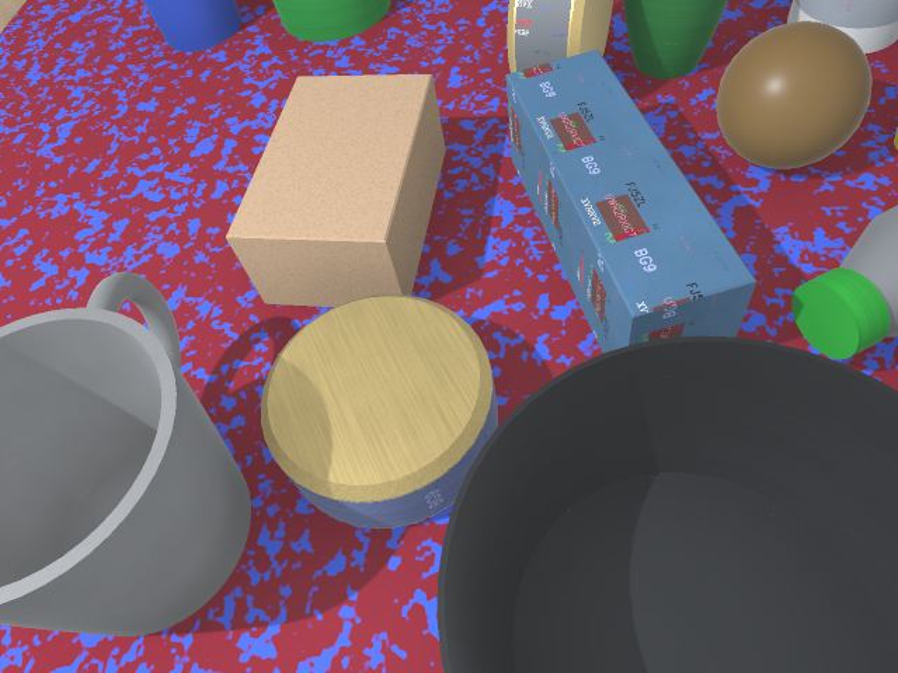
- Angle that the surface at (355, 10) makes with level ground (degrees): 86 degrees
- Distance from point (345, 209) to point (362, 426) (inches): 4 in
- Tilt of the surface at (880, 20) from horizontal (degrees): 89 degrees
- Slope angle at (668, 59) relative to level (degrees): 75 degrees
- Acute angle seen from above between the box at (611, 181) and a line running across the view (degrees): 76 degrees
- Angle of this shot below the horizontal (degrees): 55 degrees
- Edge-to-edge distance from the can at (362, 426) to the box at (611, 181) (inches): 2 in
